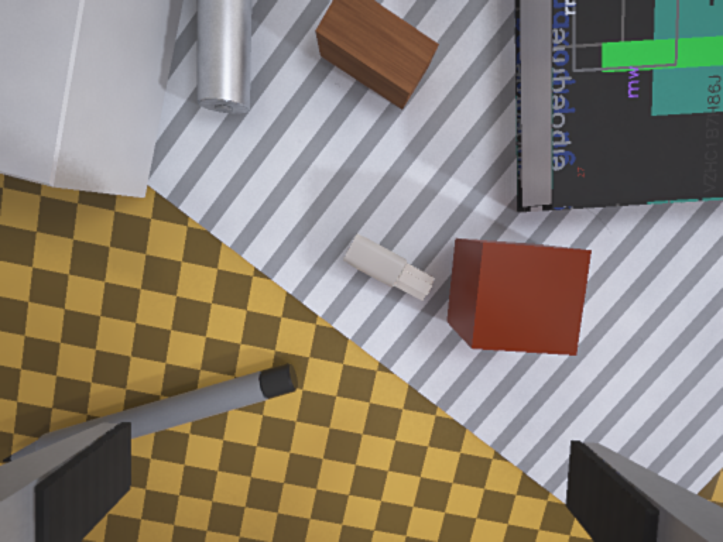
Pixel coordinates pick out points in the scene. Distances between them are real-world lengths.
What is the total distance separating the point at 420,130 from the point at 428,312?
8.4 centimetres

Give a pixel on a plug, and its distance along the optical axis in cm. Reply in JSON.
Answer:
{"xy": [387, 267], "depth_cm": 17.3}

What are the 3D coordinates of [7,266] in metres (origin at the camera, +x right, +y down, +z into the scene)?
(-0.165, -0.002, 0.183)

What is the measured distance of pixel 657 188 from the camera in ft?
0.49

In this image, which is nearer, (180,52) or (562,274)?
(562,274)

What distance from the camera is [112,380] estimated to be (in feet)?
0.63

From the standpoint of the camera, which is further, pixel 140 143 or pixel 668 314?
pixel 668 314

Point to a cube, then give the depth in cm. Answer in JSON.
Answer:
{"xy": [518, 295], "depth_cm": 14.6}

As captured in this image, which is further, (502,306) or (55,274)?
(55,274)

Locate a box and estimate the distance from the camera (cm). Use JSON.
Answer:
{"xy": [84, 91], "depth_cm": 12.6}

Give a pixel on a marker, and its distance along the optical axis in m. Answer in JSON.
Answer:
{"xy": [185, 407], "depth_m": 0.179}

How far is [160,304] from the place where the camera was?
0.19 metres

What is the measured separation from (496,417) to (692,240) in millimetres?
125

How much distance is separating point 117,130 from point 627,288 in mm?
231

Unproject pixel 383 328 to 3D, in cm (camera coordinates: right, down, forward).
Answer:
(1.1, 2.7, 18.8)

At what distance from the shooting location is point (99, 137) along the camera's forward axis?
13.9 centimetres

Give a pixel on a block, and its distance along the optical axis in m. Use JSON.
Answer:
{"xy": [374, 48], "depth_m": 0.151}

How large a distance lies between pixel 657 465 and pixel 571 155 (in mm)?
167

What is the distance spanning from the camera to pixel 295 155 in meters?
0.18

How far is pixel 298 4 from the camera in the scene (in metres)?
0.17

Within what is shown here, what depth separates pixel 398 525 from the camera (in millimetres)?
203

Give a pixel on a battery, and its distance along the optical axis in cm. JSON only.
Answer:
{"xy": [223, 55], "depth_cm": 15.3}

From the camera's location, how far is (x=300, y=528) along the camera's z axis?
20.2 cm
